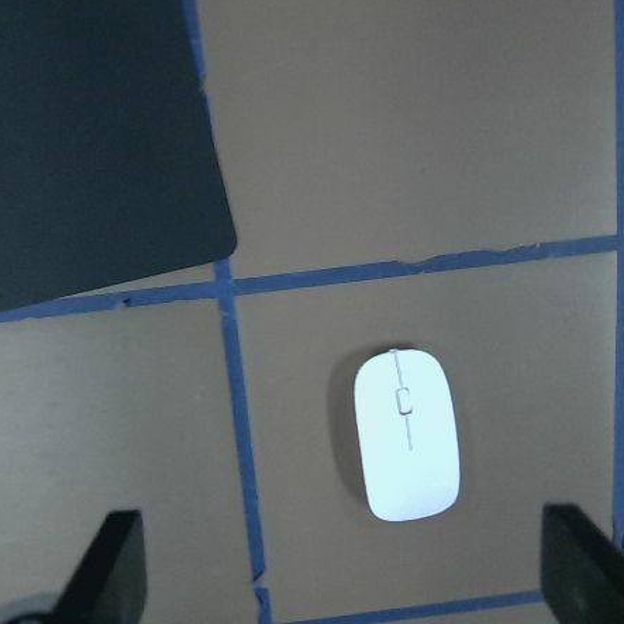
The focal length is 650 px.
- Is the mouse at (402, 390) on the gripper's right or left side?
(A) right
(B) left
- A
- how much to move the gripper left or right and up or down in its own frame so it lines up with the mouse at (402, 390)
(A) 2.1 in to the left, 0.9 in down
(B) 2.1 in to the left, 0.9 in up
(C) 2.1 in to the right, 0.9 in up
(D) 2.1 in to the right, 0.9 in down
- D
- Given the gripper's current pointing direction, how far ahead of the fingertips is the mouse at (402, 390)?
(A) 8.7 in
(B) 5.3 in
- A
